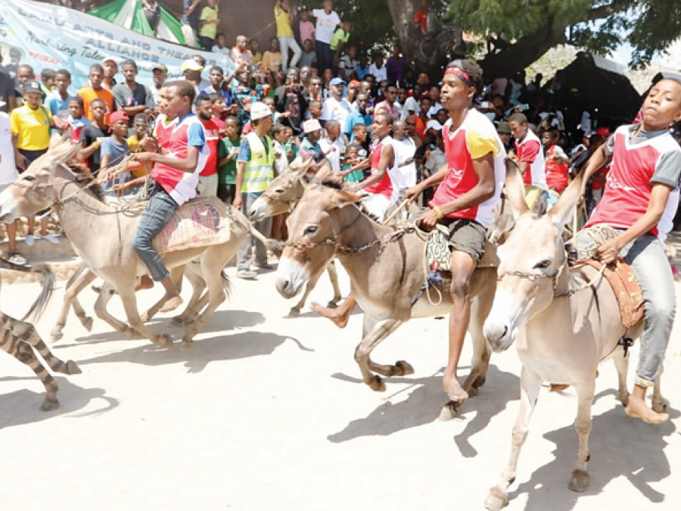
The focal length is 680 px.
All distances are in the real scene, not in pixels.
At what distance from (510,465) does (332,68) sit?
14007mm

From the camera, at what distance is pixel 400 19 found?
58.9ft

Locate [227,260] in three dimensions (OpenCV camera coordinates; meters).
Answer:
(-1.22, 0.05, 7.29)

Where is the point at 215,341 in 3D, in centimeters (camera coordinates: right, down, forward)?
(-135, 92, 732)

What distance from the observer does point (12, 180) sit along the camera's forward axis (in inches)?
372

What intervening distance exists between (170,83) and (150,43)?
23.7 feet

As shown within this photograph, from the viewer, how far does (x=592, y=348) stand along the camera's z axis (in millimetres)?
4051

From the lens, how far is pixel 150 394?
5718mm

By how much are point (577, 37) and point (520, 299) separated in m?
16.9

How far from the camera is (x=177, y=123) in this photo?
6642mm

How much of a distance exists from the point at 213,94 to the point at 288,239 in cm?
706

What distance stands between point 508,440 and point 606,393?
142 centimetres

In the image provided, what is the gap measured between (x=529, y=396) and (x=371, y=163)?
5698mm

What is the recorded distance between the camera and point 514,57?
19.8 metres

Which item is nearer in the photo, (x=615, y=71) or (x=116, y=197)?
(x=116, y=197)

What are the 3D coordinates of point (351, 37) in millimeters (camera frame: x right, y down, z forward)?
(313, -6370, 20007)

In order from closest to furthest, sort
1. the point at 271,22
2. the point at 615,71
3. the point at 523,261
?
the point at 523,261, the point at 271,22, the point at 615,71

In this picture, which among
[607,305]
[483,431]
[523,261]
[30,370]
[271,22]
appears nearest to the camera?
[523,261]

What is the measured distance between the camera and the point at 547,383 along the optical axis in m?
4.34

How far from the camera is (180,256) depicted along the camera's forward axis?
6.88 metres

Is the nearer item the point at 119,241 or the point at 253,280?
the point at 119,241

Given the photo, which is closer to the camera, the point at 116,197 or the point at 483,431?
the point at 483,431

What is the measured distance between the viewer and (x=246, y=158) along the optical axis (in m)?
9.98
